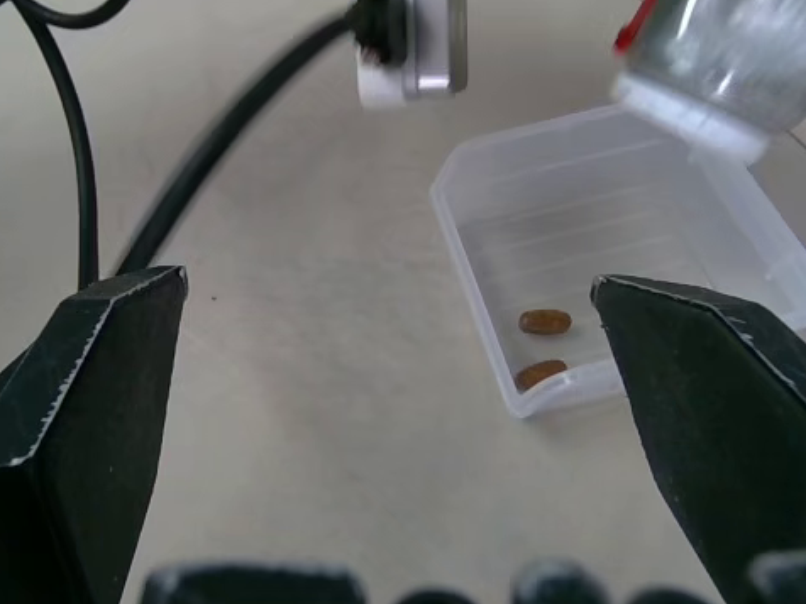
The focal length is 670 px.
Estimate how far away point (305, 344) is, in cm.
25.8
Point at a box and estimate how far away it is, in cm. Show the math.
Position in the image: (637, 254)
Endpoints: (466, 296), (764, 191)
Size in the image = sqrt((764 - 466)^2 + (296 - 191)^2) = 316 px
True size: about 12.4 cm
Depth = focal length * true size / size in the image = 670 * 12.4 / 316 = 26.3 cm
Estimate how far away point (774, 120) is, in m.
0.156
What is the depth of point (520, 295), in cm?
25.9
